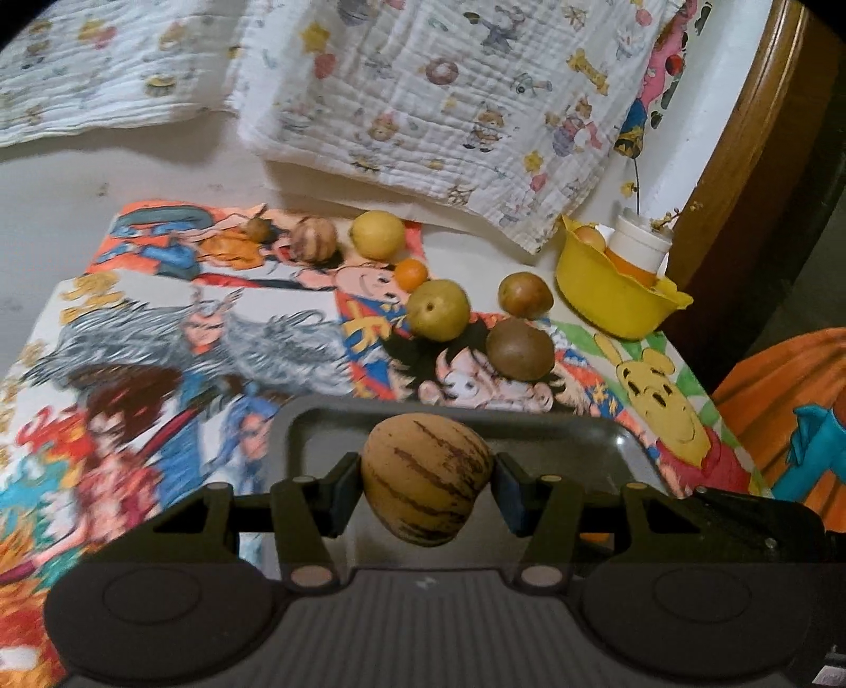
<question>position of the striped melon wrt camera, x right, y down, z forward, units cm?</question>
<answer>(0.0, 3.5, 13.3)</answer>
